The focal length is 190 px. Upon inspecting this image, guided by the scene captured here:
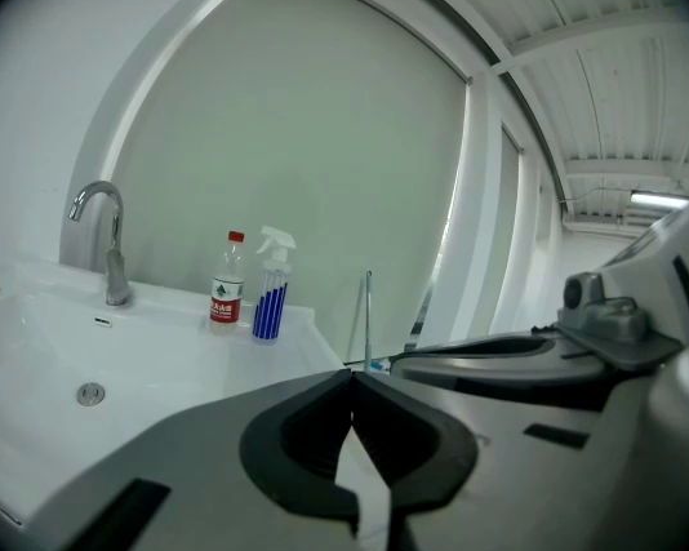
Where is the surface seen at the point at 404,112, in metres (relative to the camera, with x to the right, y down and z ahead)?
(0.300, -0.830, 0.796)

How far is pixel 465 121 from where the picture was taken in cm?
100.5

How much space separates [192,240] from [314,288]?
0.469 meters

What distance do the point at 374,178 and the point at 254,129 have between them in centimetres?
51.3

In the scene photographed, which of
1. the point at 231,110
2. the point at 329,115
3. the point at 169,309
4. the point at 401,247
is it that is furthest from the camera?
the point at 401,247

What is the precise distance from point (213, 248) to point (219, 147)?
34.1cm

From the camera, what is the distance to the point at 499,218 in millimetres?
1339

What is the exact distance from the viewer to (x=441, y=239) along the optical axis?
106.0cm

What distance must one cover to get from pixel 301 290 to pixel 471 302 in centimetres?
94.6

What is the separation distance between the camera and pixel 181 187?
0.492 m

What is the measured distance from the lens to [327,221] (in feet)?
2.425

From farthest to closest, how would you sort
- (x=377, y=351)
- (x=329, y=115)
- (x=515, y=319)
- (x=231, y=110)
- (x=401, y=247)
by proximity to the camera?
(x=515, y=319)
(x=377, y=351)
(x=401, y=247)
(x=329, y=115)
(x=231, y=110)

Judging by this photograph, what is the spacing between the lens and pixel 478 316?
1.391 meters

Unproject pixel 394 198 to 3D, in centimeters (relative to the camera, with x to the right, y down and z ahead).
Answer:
(23.0, -36.2, 85.7)

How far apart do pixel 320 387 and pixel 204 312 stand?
0.465 m

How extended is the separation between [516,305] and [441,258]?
109.1cm

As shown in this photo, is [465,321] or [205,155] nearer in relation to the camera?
[205,155]

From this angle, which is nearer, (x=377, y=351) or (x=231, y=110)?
(x=231, y=110)

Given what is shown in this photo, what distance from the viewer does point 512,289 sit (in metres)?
1.455

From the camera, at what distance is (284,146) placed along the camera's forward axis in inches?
24.11

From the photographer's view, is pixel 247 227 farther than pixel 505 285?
No

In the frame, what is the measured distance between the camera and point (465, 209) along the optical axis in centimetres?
99.7

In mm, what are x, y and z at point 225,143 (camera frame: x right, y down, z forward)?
(-402, -442, 524)
